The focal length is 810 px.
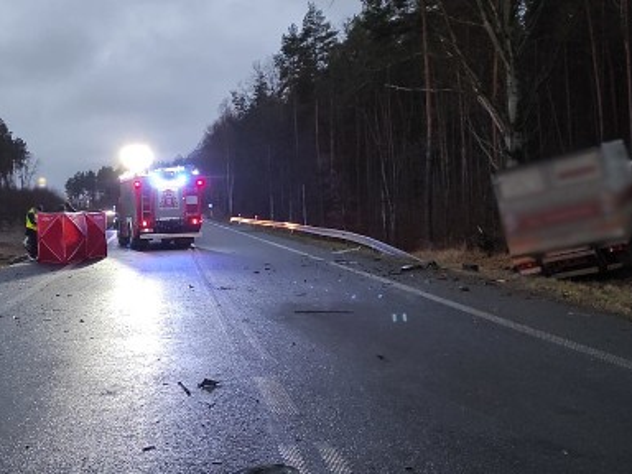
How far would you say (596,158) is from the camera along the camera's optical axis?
15.5ft

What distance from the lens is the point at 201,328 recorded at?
33.9ft

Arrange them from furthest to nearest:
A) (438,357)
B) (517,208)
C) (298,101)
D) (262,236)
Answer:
(298,101)
(262,236)
(438,357)
(517,208)

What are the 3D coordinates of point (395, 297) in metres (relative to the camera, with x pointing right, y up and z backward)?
(1.30, -0.98, -13.39)

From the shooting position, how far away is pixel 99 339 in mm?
9589

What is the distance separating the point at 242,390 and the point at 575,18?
3056cm

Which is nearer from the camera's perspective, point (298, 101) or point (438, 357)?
point (438, 357)

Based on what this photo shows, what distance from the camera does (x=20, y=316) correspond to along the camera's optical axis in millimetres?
11741

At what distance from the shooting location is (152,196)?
102ft

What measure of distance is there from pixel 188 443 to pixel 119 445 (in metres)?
0.45

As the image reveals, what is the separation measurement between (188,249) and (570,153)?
25525 mm

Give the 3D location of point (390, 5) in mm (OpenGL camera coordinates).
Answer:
(2800, 8708, -30836)

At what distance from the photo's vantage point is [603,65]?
38635 mm

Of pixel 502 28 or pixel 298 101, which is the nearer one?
pixel 502 28

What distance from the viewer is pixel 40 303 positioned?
13.4m

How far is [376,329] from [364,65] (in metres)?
44.0

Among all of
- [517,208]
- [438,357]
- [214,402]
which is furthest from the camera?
[438,357]

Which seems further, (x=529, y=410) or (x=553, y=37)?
(x=553, y=37)

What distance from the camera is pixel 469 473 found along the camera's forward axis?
15.3 feet

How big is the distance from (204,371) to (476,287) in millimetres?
7875

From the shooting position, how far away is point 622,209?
4.95 m

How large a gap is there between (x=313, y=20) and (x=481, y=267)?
178ft

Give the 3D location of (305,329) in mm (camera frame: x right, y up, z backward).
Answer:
(-137, -1154, -10084)
